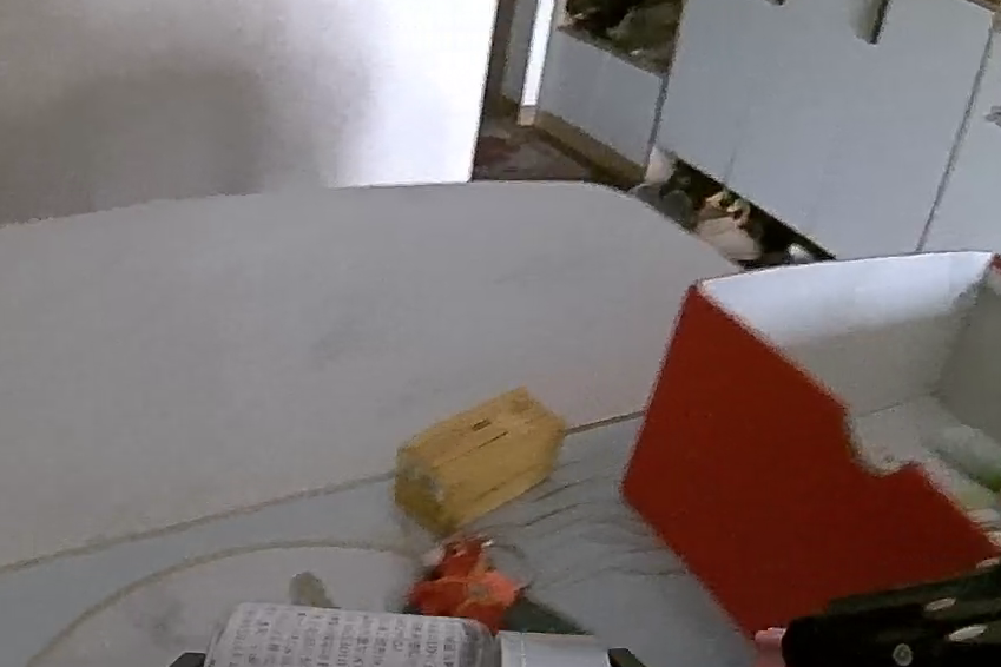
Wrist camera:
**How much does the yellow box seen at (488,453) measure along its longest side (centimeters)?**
7.3 centimeters

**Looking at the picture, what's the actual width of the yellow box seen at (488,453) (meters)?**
0.040 meters

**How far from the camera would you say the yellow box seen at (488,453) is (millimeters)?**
335 millimeters

